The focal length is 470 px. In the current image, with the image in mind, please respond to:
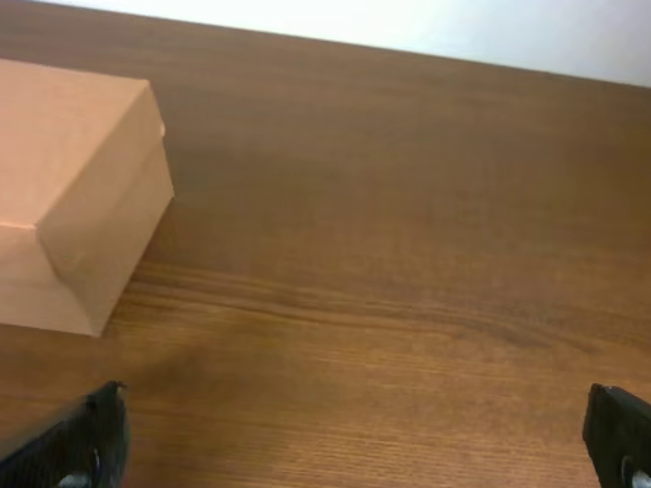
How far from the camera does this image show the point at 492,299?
0.338 m

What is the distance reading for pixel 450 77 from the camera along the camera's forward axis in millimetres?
559

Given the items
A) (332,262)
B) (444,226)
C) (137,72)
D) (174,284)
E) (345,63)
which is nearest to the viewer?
(174,284)

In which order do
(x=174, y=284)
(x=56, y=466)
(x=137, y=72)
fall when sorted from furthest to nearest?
(x=137, y=72)
(x=174, y=284)
(x=56, y=466)

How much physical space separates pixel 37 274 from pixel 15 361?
0.238 ft

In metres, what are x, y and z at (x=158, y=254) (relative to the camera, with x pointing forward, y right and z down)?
(0.347, -0.119, 0.007)

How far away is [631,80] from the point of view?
0.601 meters

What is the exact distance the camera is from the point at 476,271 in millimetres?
355

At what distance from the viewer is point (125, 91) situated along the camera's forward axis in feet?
0.989

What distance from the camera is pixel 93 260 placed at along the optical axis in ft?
0.914

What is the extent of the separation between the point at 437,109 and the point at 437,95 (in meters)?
0.033

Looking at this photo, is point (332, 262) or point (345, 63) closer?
point (332, 262)

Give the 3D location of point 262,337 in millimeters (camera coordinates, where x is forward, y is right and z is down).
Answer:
(306, -39, 59)

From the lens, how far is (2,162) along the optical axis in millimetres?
247

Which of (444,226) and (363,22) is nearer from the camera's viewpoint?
(444,226)

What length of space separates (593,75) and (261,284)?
1.797 feet

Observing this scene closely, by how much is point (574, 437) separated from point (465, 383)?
70 millimetres

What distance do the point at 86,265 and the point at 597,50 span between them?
0.629 metres

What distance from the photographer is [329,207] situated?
1.284 feet

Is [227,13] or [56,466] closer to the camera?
[56,466]

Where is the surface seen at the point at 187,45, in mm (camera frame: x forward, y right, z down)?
(558, -160, -231)

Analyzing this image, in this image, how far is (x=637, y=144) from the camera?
0.494m

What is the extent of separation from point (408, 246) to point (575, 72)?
425mm
